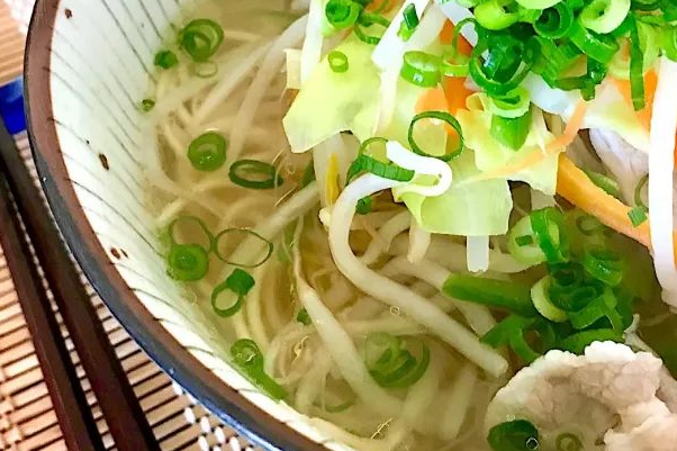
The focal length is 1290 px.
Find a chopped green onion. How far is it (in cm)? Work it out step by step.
Pixel: (489, 292)
Edges: (444, 282), (533, 304)
Size in pixels = sqrt((533 - 444)^2 + (304 - 282)^2) = 92 px
Actual size ≈ 1.8 cm
Depth = focal length * actual size / size in pixels = 1290 * 1.8 / 92 = 25.2 cm
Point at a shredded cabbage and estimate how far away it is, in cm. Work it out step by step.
Pixel: (334, 99)
Edges: (291, 149), (371, 46)
Size in pixels = sqrt((371 - 291)^2 + (149 - 46)^2) = 130 px
Actual size ≈ 2.7 cm
Depth = focal length * actual size / size in pixels = 1290 * 2.7 / 130 = 26.8 cm
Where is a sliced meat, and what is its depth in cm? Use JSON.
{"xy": [606, 418], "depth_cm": 24.7}
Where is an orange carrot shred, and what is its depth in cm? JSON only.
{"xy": [619, 213], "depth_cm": 25.4}
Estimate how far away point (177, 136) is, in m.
0.287
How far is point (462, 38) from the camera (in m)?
0.258
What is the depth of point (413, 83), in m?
0.256
